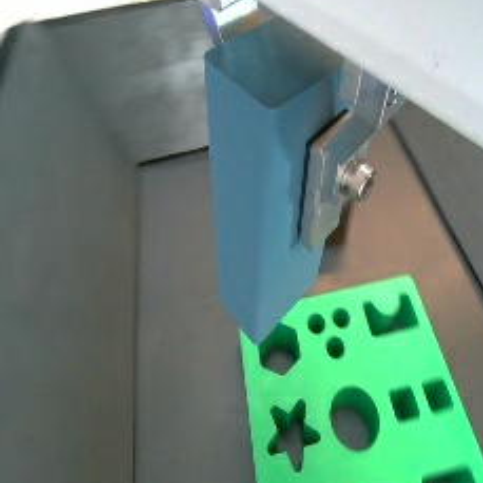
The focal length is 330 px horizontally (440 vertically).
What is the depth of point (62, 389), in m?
0.35
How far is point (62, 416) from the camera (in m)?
0.34
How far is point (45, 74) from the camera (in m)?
0.52
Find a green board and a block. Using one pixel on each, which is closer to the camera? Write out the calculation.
Green board: pixel (359, 420), depth ≈ 39.5 cm
Block: pixel (271, 87), depth ≈ 10.5 cm
Comparison: 10.5 < 39.5
Answer: block
